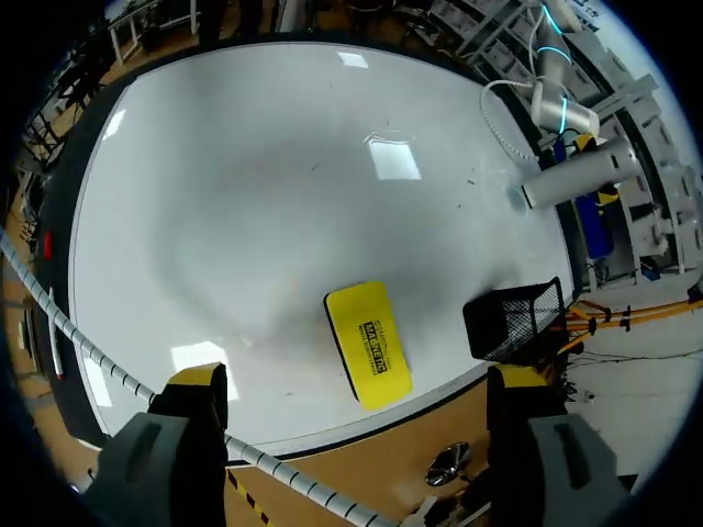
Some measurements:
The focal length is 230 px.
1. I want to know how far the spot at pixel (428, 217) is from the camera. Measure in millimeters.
Roughly 251 millimetres.
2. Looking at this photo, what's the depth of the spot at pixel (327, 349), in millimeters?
I'd estimate 196 millimetres.
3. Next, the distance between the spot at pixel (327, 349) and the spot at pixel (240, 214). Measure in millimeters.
It comes to 147 millimetres.
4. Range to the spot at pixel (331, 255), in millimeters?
Looks like 211 millimetres.
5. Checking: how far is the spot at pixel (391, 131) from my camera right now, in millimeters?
Close to 260 millimetres.
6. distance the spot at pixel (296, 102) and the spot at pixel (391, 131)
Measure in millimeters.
Estimated: 129 millimetres.
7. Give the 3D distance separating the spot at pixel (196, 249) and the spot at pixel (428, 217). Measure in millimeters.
Around 245 millimetres.
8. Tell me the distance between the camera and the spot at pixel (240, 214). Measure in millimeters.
Close to 191 millimetres.
